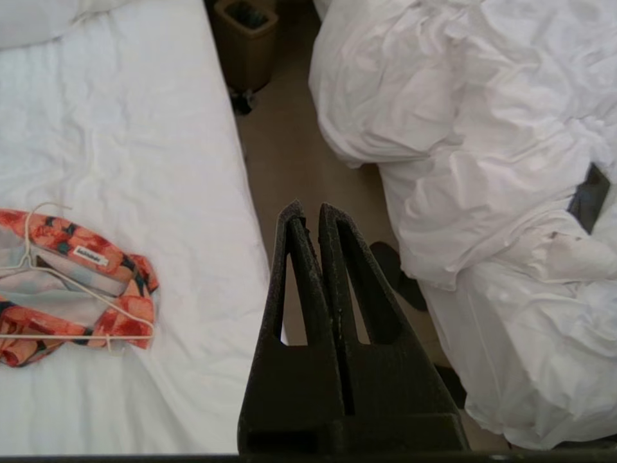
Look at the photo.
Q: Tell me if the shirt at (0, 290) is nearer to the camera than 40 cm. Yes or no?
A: no
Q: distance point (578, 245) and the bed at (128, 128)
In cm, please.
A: 91.6 cm
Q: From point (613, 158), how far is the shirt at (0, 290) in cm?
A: 118.8 cm
